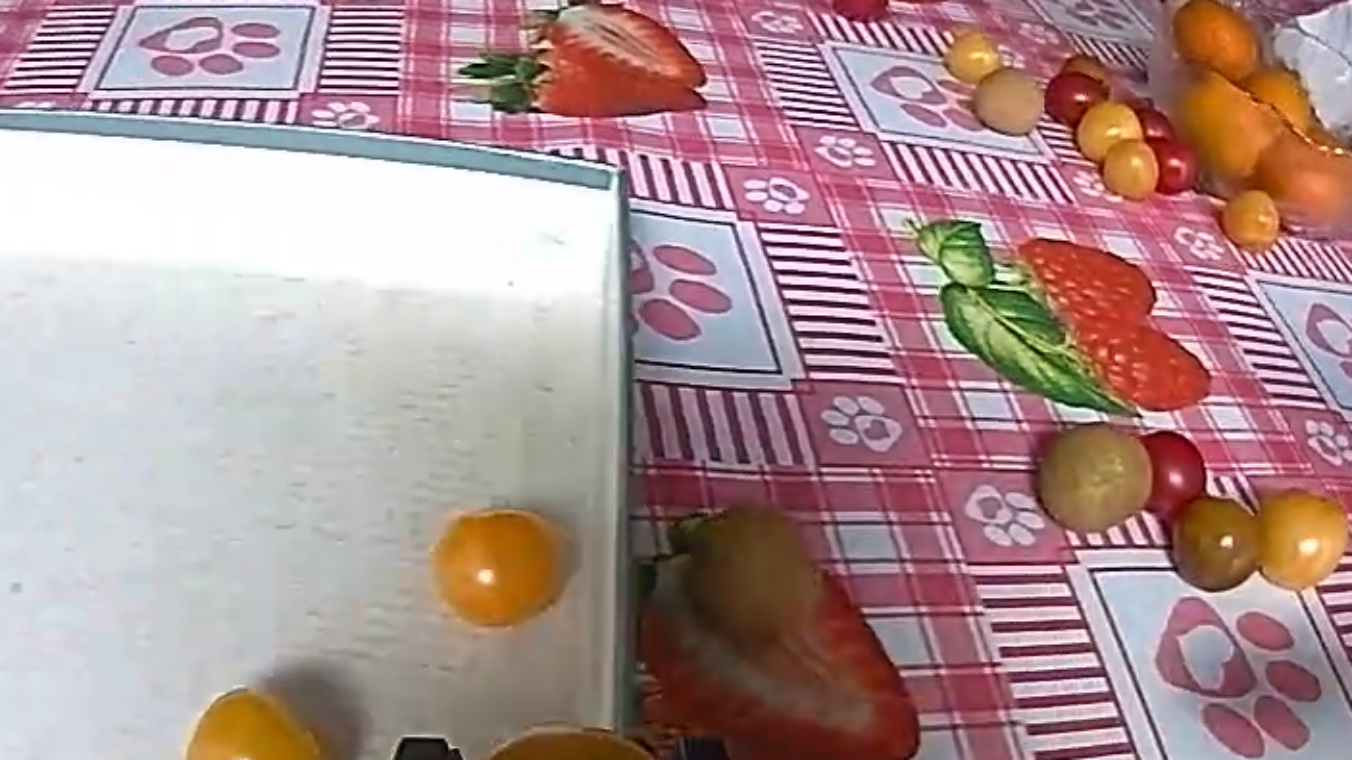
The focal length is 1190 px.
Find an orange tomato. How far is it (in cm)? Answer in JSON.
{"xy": [504, 555], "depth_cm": 21.0}
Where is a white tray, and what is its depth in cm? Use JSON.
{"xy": [12, 443], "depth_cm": 23.3}
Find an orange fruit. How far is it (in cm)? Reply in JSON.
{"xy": [1208, 35], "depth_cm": 38.7}
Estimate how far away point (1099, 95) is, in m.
0.392
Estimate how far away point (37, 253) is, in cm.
27.7
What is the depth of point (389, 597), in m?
0.221
